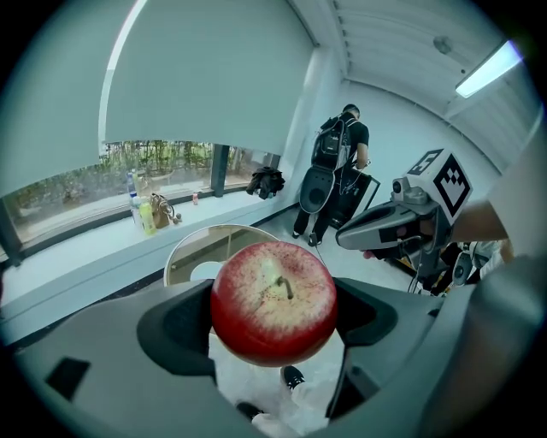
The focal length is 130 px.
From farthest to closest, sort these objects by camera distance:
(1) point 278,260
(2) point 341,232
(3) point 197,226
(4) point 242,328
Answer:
1. (3) point 197,226
2. (2) point 341,232
3. (1) point 278,260
4. (4) point 242,328

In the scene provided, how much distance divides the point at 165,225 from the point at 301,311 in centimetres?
94.6

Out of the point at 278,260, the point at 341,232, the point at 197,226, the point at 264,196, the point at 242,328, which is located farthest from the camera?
the point at 264,196

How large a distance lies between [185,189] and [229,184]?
0.491m

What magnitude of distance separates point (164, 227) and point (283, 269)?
3.048ft

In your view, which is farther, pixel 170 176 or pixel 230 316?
pixel 170 176

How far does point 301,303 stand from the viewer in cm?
6.4

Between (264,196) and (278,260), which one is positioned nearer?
(278,260)

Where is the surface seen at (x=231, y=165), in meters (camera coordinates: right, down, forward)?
(-0.453, -0.576, 1.284)

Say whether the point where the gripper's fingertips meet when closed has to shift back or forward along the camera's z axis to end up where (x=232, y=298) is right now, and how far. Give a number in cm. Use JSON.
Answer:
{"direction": "back", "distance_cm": 4.5}

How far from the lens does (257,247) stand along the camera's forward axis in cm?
9.0

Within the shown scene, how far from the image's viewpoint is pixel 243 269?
7.5cm

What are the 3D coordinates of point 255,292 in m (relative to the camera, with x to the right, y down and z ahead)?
(-0.010, 0.040, 0.065)

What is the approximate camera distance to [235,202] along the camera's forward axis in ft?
3.876

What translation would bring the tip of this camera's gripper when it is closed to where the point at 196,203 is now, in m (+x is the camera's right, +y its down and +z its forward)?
(-0.650, -0.188, 0.864)

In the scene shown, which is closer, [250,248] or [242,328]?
[242,328]

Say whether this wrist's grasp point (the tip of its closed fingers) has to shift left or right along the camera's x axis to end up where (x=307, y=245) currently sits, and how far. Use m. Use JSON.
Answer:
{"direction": "right", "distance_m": 0.430}

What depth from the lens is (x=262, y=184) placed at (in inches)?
55.80

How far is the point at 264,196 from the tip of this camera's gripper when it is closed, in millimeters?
1326

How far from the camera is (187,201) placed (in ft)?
3.224

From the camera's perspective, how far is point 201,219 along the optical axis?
85.4 centimetres

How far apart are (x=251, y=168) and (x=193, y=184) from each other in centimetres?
73.2

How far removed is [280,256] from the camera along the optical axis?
8.7 cm

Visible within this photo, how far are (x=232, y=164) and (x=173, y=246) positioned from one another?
0.981m

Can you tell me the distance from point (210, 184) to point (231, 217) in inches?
16.64

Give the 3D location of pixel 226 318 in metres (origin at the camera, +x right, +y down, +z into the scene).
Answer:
(-0.027, 0.057, 0.061)

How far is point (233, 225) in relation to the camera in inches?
31.73
